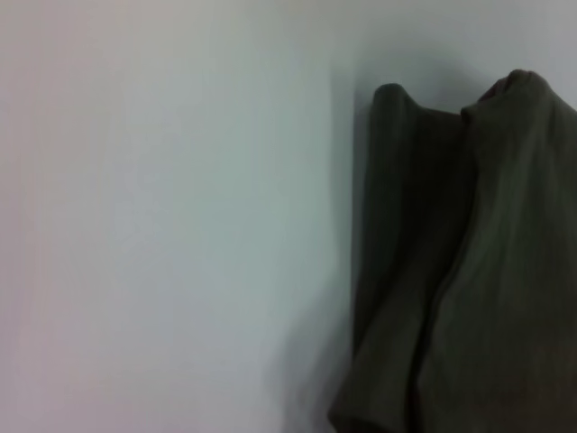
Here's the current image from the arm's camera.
(1) Give me the range from the camera to the spot at x=288, y=167.
Solution: 0.196 metres
(2) please estimate depth for the spot at x=546, y=195
Solution: 0.215 metres
(3) Measure how far the spot at x=383, y=133 and the spot at x=317, y=161 are from each other.
Solution: 0.029 metres
